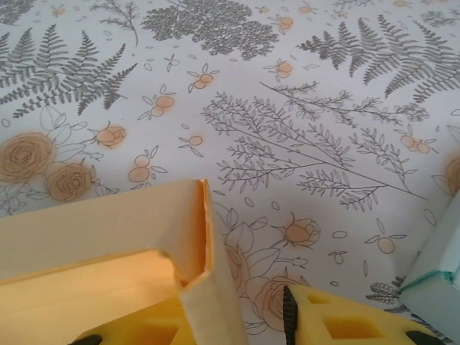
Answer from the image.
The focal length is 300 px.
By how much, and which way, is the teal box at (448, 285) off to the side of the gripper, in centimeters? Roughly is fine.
8 centimetres to the right to line up with the teal box.
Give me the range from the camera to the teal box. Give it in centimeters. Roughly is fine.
I'd estimate 12 centimetres.
